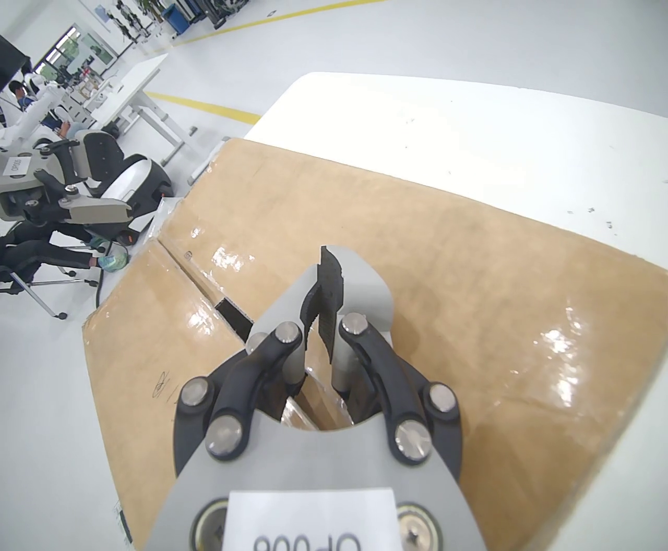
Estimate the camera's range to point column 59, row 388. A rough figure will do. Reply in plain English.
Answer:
Looks like 5 feet.
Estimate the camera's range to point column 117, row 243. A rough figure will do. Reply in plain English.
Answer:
Looks like 6 feet.
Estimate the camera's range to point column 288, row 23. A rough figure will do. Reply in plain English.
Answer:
Looks like 8 feet.
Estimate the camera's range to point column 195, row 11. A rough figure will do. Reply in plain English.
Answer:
Looks like 13 feet.
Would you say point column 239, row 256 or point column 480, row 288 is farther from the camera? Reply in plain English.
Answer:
Point column 239, row 256 is farther.
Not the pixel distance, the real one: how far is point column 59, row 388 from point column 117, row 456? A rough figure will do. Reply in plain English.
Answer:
I get 8 feet.
